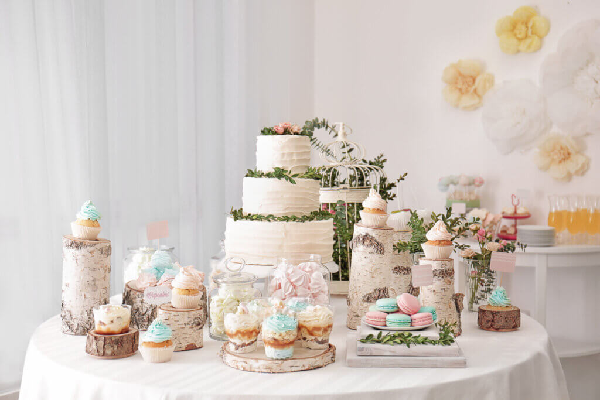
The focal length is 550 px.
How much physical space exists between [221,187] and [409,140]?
65.4 inches

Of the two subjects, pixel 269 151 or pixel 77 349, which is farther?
pixel 269 151

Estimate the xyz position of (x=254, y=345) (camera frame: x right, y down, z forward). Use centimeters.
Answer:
(-13, 40, 150)

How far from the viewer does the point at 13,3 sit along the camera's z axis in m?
2.56

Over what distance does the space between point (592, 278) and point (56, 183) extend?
3.52 m

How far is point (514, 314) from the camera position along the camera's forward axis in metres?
1.86

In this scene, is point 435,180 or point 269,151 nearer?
point 269,151

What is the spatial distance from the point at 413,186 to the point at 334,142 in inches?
83.4

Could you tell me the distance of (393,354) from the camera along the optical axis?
148 cm

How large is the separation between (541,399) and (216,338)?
0.96m

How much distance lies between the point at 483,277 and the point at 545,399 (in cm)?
57

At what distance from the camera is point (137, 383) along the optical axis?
1357 millimetres

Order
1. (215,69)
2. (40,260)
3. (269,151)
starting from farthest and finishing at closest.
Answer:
(215,69) > (40,260) > (269,151)

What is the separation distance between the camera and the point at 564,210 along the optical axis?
3559 millimetres

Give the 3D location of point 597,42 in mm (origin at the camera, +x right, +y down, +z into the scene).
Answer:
(1988, -1054, 3662)

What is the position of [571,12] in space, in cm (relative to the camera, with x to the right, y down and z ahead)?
(188, -130, 379)

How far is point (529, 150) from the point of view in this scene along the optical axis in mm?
4008

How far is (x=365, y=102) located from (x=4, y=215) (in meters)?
3.17

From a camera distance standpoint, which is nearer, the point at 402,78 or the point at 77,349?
the point at 77,349

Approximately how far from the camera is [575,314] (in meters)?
3.92

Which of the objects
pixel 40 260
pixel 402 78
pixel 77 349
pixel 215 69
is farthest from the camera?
pixel 402 78

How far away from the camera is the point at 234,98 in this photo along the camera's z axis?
411cm

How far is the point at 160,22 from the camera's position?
134 inches
